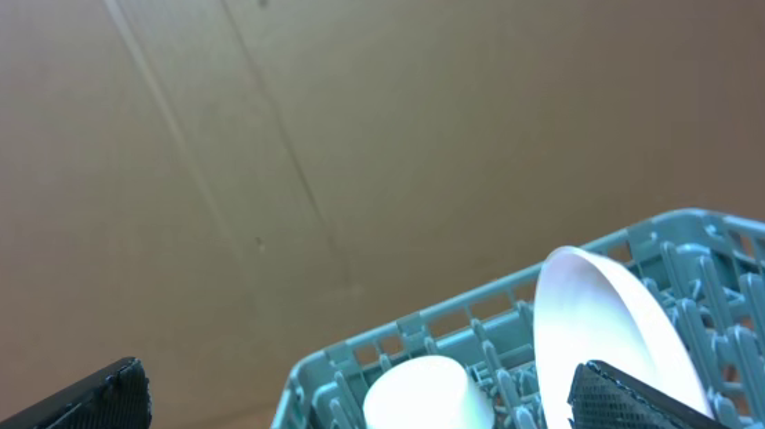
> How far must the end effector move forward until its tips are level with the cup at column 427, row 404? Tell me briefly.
Approx. 20.1 centimetres.
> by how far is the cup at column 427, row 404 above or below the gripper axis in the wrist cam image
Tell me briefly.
Should be 22.2 centimetres down.
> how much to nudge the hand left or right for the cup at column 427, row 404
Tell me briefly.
Roughly 5.4 centimetres to the right for the cup at column 427, row 404.
